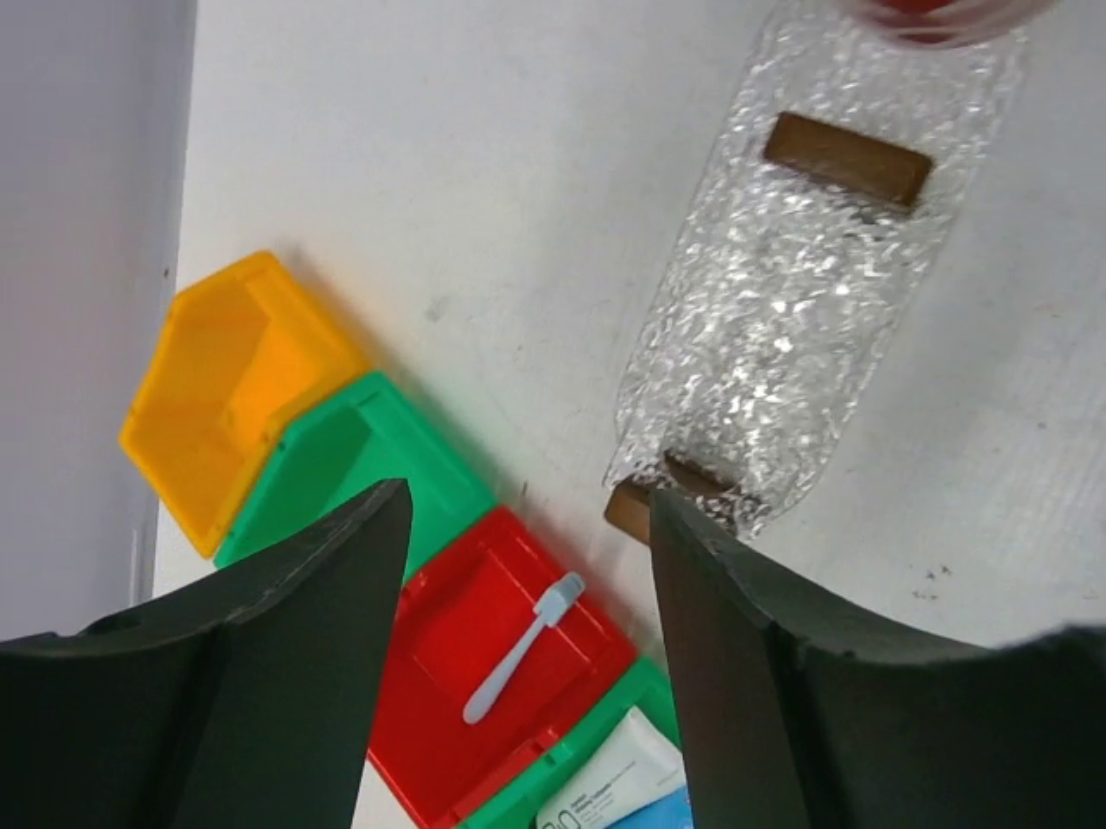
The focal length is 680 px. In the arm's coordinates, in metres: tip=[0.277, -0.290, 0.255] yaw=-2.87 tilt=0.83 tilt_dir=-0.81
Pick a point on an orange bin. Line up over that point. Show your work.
Orange bin: at (251, 353)
Spot straight below the gripper: (754, 385)
Offset right in the image ≈ -0.375 m
Offset up in the image ≈ 0.004 m
Image right, in the arm's axes = (cos(yaw), sin(yaw)) = (cos(-2.87), sin(-2.87)) = (-0.963, -0.268)
Image up, in the arm's axes = (-sin(yaw), cos(yaw)) = (0.268, -0.963)
Move = offset right × image right + offset up × image up = -0.375 × (-0.963, -0.268) + 0.004 × (0.268, -0.963) = (0.362, 0.097) m
Target = tip + move = (0.277, -0.290) + (0.362, 0.097) = (0.639, -0.193) m
Length of the move = √(0.362² + 0.097²) = 0.375 m
Lined up already (within 0.02 m)? 0.375 ≥ 0.02, so no
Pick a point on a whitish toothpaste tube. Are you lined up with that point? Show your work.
Whitish toothpaste tube: at (635, 769)
Spot straight below the gripper: (754, 385)
Offset right in the image ≈ -0.046 m
Offset up in the image ≈ -0.218 m
Image right, in the arm's axes = (cos(yaw), sin(yaw)) = (cos(-2.87), sin(-2.87)) = (-0.963, -0.268)
Image up, in the arm's axes = (-sin(yaw), cos(yaw)) = (0.268, -0.963)
Move = offset right × image right + offset up × image up = -0.046 × (-0.963, -0.268) + (-0.218) × (0.268, -0.963) = (-0.014, 0.222) m
Target = tip + move = (0.277, -0.290) + (-0.014, 0.222) = (0.263, -0.068) m
Length of the move = √((-0.014)² + 0.222²) = 0.222 m
Lined up (within 0.02 m)? 0.222 ≥ 0.02, so no
